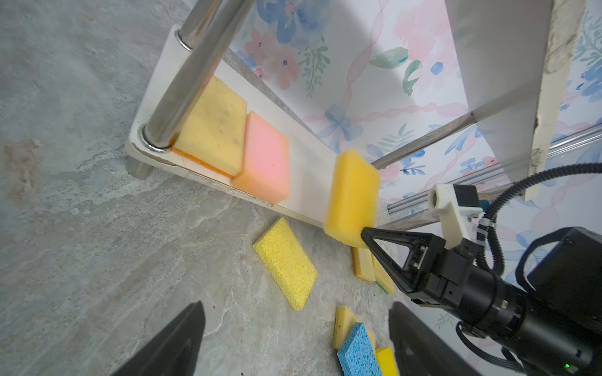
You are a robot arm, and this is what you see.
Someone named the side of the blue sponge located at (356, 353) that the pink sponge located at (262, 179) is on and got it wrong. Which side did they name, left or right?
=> Right.
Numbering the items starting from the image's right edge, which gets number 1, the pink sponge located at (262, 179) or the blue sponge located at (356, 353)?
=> The blue sponge.
